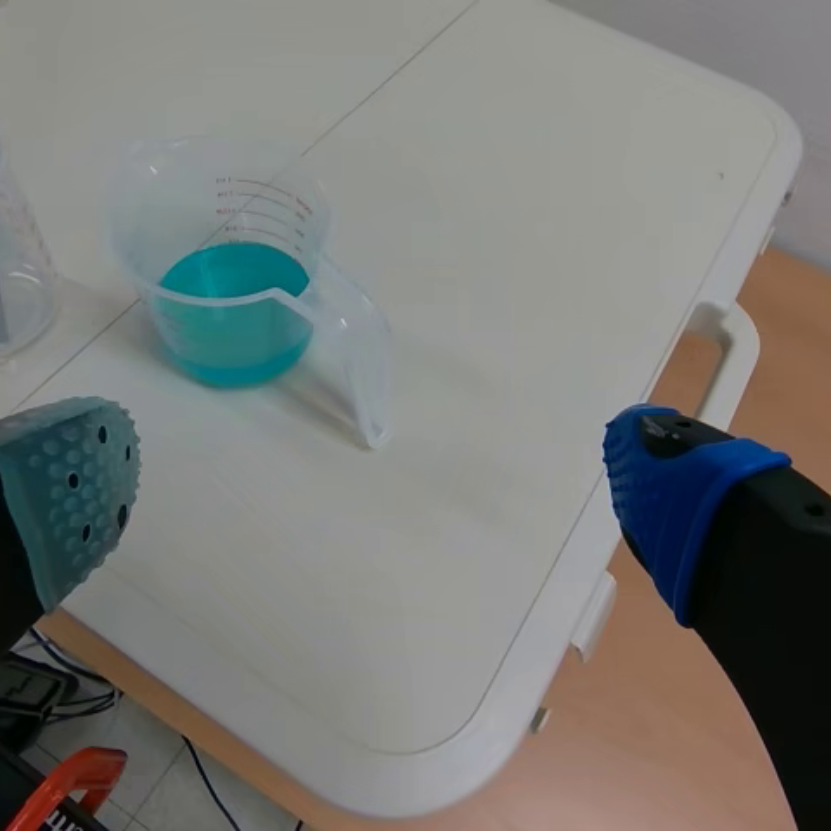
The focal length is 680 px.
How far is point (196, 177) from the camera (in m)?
0.315
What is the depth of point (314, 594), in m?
0.298
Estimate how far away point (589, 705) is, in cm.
46.9
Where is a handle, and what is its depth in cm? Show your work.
Position in the image: (729, 328)
Edge pixels: (720, 306), (733, 415)
Size in the image = sqrt((733 - 720)^2 + (415 - 306)^2) = 110 px
Actual size: about 6.7 cm
Distance from the camera = focal length * actual size / size in the image = 680 * 6.7 / 110 = 41.4 cm
